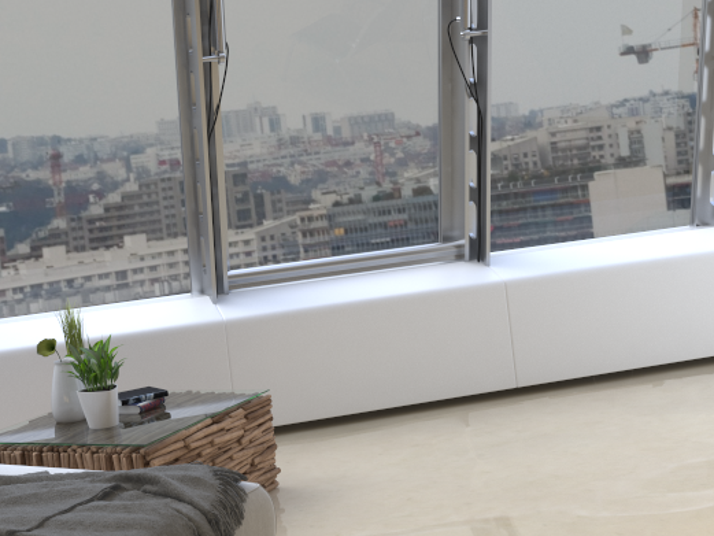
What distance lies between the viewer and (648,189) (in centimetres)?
738

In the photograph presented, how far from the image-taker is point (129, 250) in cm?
645

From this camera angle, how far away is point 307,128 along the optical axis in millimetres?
6553

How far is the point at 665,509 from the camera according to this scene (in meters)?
4.54

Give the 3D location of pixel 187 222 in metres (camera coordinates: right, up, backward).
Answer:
(-0.91, 0.24, -6.49)

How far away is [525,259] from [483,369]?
27.6 inches

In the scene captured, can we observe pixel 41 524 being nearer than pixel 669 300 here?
Yes

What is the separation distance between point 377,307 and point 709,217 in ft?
7.54

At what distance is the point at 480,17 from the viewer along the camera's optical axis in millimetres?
6420

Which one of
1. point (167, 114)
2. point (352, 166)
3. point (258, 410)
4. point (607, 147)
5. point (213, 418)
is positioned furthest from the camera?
point (607, 147)

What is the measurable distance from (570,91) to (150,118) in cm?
241

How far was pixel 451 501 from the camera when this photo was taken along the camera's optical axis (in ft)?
16.0

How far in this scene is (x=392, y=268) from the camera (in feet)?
22.3

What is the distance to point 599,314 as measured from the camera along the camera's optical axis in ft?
22.4

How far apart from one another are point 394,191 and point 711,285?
183cm

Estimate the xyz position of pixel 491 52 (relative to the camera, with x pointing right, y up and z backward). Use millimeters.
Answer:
(700, 1128, -6407)

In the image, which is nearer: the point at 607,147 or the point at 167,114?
the point at 167,114

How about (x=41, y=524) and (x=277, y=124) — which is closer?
(x=41, y=524)

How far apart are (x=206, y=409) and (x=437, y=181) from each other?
2.45 metres

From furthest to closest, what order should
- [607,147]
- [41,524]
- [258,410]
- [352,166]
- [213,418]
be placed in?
[607,147]
[352,166]
[258,410]
[213,418]
[41,524]

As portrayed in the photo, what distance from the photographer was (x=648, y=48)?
706cm

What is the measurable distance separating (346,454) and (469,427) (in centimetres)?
69

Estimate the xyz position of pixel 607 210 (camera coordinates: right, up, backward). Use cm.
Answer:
(146, 35, -733)
